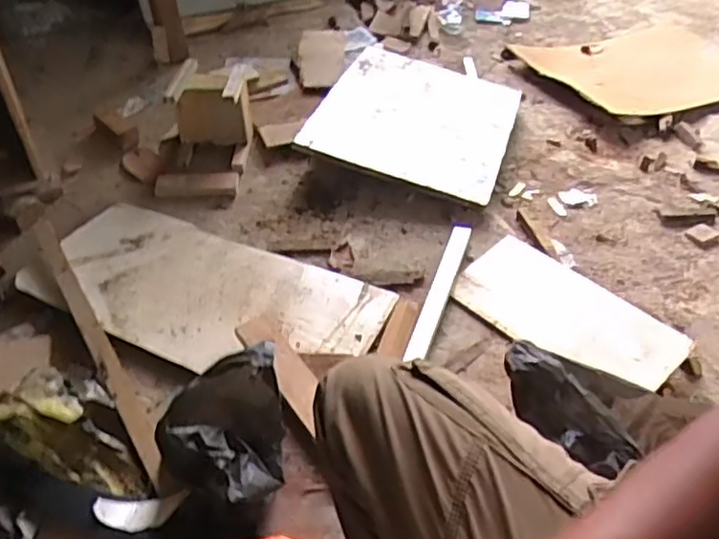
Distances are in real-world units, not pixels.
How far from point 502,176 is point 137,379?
80.9cm

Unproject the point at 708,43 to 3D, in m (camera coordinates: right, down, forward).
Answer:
(1.012, -0.655, 1.938)

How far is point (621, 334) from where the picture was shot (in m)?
1.006

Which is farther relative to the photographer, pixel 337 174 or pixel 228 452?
pixel 337 174

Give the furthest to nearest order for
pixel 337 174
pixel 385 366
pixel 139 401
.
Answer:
pixel 337 174
pixel 139 401
pixel 385 366

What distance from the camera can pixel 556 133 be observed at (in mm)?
1494

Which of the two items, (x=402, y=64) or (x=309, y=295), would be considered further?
(x=402, y=64)

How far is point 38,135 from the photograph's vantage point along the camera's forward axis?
56.09 inches

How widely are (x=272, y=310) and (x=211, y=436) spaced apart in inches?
13.61

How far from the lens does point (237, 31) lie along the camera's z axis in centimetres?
165.6

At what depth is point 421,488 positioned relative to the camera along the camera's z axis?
1.621 ft

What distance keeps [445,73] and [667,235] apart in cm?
60.0

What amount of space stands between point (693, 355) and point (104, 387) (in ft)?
2.829

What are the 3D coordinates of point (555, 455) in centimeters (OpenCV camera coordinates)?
(14.6, 13.9, 49.7)

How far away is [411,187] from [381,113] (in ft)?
0.815

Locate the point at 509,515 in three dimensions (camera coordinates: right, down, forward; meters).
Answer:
(0.102, 0.168, 0.451)

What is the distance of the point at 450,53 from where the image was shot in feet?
5.805

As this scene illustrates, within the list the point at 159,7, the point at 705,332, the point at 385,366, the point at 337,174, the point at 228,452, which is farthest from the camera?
the point at 159,7

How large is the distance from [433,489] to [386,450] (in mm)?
48

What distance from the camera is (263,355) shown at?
733 millimetres

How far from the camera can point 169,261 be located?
1.077 metres

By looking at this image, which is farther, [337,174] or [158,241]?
[337,174]

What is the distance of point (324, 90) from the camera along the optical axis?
1.476 m
